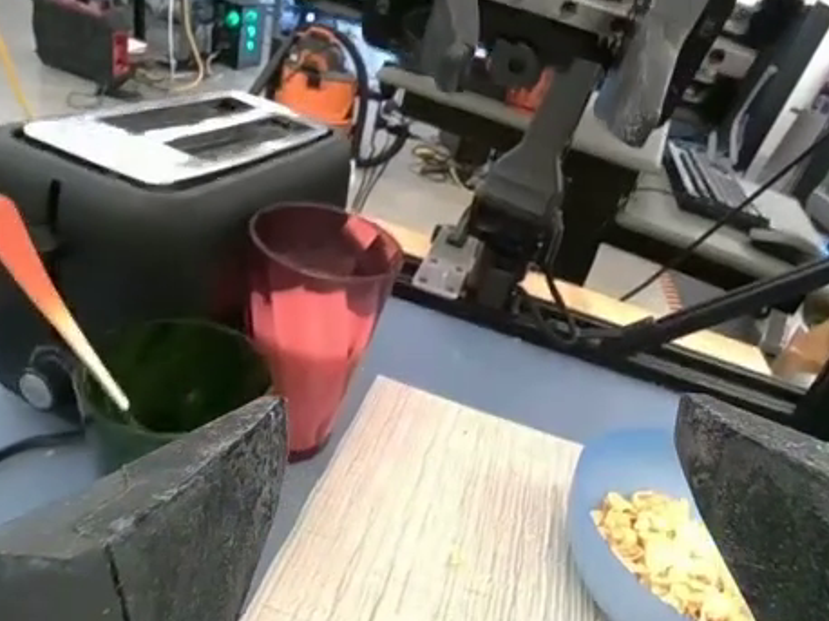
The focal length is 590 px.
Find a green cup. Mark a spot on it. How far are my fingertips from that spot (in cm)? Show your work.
Where the fingertips would meet: at (493, 425), depth ≈ 11.0 cm
Green cup: at (187, 364), depth ≈ 31.9 cm
Ahead = object depth − fingertip depth = 31.9 − 11.0 = 20.9 cm
Right of the fingertips ≈ -14.7 cm
Down from the fingertips ≈ 0.4 cm
Total distance = √(ahead² + right² + down²) = √(20.9² + (-14.7)² + 0.4²) = 25.6 cm
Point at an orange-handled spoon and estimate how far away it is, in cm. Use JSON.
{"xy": [2, 225], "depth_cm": 23.2}
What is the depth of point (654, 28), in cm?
18.4
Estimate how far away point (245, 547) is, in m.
0.086
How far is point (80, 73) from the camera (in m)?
3.395
